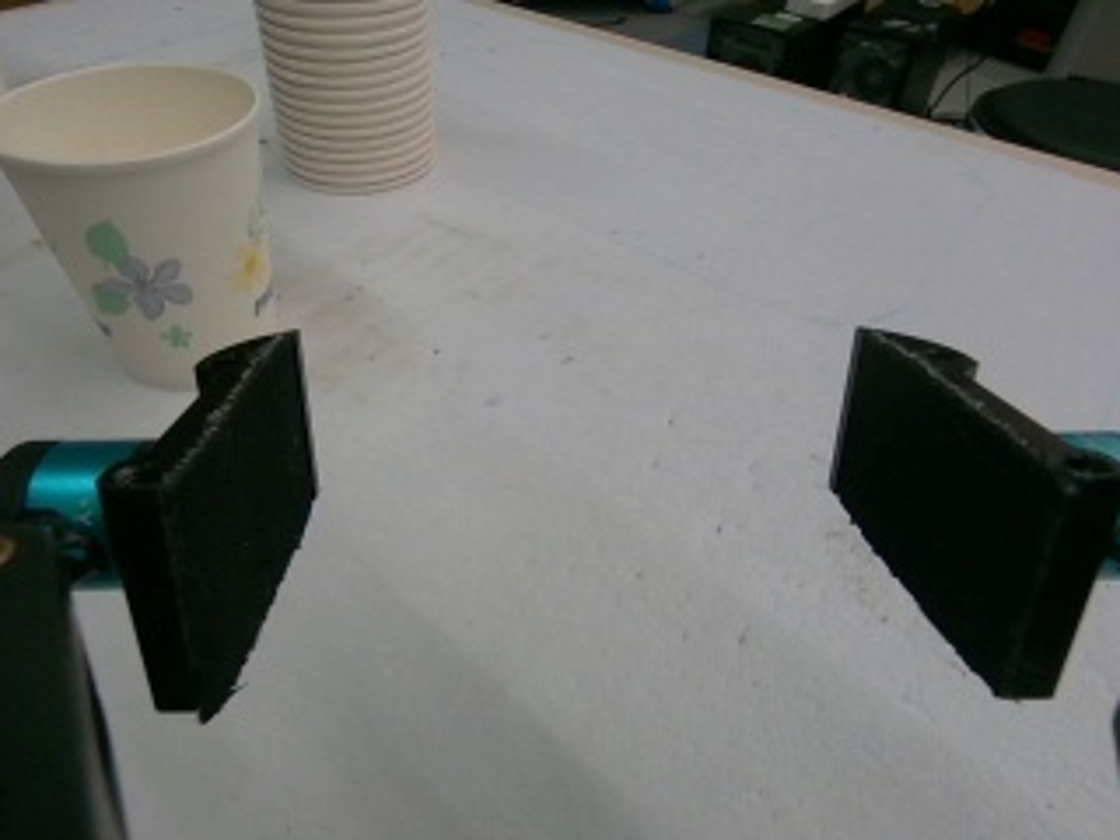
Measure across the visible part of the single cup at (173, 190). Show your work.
Real size ≈ 6.6 cm
Edge pixels: (59, 263), (257, 137)
Size in pixels = sqrt((257 - 59)^2 + (263 - 137)^2) = 235 px
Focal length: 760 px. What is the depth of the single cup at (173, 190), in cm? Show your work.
Distance from the camera = focal length * real size / size in pixels = 760 * 6.6 / 235 = 21.3 cm
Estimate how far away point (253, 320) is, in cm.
24.2
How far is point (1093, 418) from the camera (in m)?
0.24
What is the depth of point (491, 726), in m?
0.17
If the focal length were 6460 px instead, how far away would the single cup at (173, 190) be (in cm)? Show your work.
Distance from the camera = focal length * real size / size in pixels = 6460 * 6.6 / 235 = 181.4 cm
